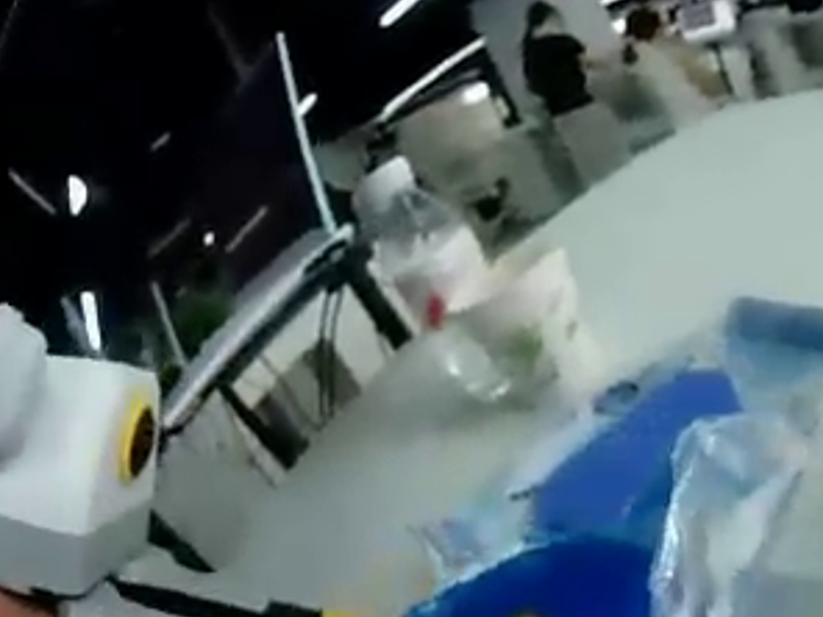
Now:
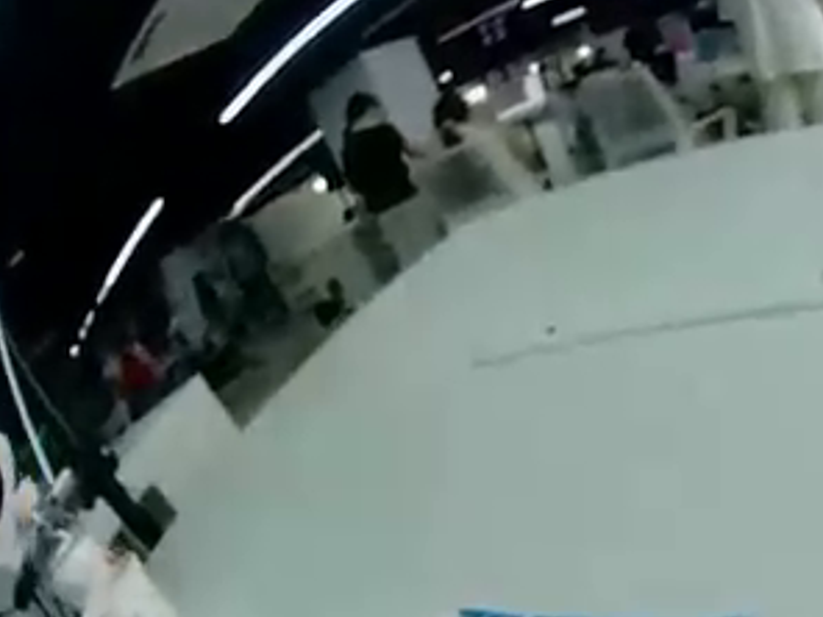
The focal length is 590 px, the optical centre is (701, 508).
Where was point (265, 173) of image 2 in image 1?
[421, 78]
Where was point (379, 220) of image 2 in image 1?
[555, 123]
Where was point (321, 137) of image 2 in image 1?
[482, 46]
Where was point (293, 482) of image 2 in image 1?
[656, 255]
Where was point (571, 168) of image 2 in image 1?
[752, 91]
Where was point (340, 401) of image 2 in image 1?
[675, 210]
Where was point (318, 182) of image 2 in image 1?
[474, 90]
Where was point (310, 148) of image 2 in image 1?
[469, 56]
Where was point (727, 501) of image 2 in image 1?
out of view
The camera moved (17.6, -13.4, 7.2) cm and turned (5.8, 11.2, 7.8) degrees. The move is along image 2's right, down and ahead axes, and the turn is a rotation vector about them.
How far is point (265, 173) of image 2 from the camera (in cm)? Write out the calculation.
Same point in image 1: (421, 78)
Lens distortion: too large to triangulate
Depth by eye ≈ 312.5 cm
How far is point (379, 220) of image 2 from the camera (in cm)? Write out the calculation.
Same point in image 1: (555, 123)
Lens distortion: too large to triangulate
Depth by eye ≈ 261.8 cm
